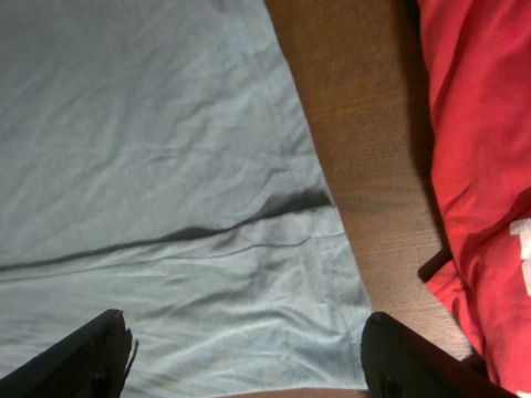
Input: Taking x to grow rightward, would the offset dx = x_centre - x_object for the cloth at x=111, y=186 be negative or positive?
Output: positive
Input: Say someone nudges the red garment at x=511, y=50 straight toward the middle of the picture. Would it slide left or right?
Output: left
